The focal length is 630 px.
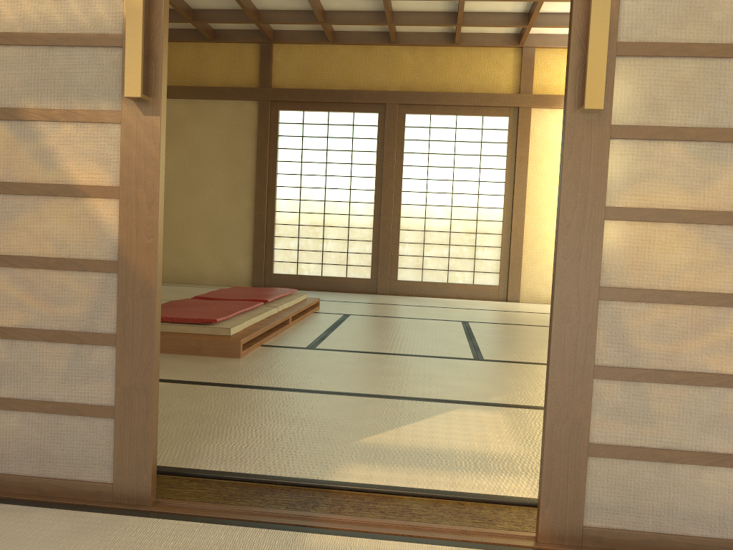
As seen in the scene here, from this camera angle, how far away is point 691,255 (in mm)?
1410

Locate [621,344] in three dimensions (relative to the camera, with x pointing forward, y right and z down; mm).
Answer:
(1438, 578, 158)

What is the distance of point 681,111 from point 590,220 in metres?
0.31

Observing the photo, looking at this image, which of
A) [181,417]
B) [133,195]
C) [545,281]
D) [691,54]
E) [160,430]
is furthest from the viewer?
[545,281]

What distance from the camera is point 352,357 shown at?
141 inches

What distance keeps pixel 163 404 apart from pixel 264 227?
526 cm

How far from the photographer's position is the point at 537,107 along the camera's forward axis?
23.6ft

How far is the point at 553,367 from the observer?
1.45 meters

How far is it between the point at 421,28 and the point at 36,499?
6622mm

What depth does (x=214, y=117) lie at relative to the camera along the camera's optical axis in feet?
25.0

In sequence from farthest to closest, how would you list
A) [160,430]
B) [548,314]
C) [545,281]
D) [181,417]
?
[545,281] → [548,314] → [181,417] → [160,430]

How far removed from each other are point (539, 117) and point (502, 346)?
3939mm

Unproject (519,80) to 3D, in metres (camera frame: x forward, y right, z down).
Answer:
(7.24, 1.74, -2.22)

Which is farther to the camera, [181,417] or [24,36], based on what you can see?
[181,417]

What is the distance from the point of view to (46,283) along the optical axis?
1.57 meters

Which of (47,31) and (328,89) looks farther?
(328,89)

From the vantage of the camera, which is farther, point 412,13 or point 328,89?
point 328,89

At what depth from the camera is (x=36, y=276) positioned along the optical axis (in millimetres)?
1573

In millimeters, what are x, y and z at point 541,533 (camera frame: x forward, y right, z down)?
(1471, 406, 598)

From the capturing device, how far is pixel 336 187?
24.7 ft

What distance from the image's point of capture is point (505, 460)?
2.01 metres

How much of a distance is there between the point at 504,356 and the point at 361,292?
3.85m

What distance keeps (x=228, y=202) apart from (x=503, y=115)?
3.39 meters
